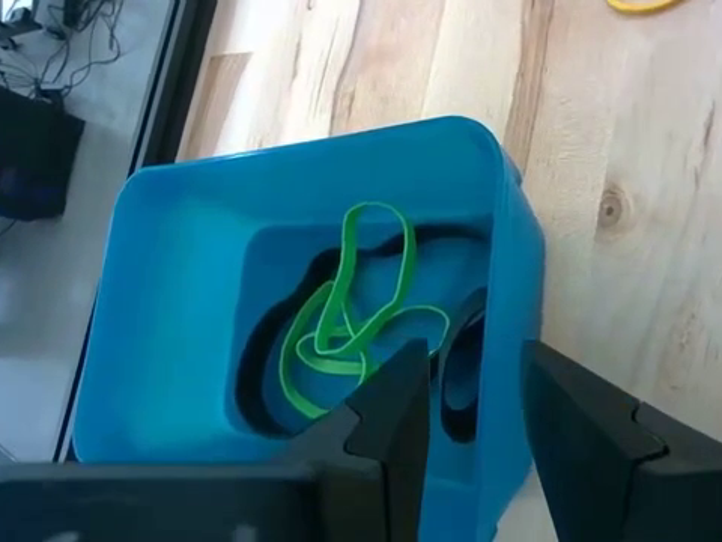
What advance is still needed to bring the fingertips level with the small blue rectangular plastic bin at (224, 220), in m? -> 0.147
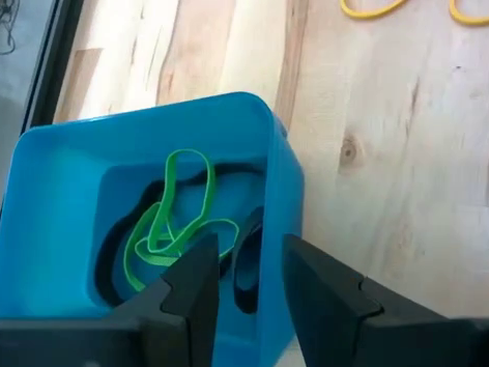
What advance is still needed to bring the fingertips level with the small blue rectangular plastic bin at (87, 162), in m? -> 0.150
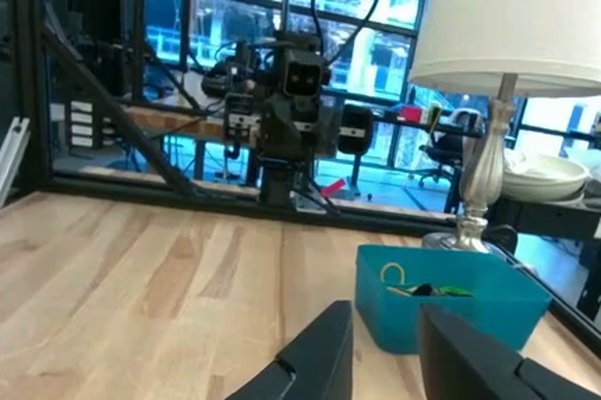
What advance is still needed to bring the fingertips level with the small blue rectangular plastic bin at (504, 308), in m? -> 0.297
